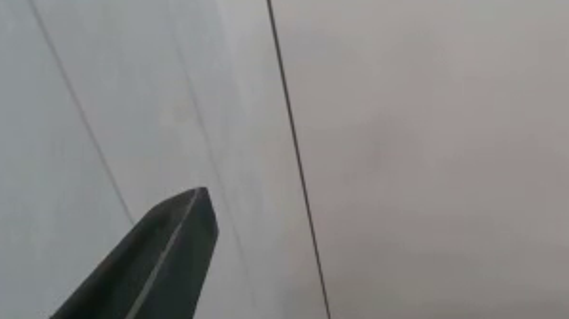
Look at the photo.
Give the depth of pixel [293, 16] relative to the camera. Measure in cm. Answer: 41.5
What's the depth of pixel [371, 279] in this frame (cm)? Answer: 57.3
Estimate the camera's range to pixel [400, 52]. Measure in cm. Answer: 42.3
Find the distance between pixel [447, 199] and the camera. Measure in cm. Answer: 50.3
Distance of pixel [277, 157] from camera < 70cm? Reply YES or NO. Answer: YES
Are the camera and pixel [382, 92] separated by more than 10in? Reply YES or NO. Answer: YES
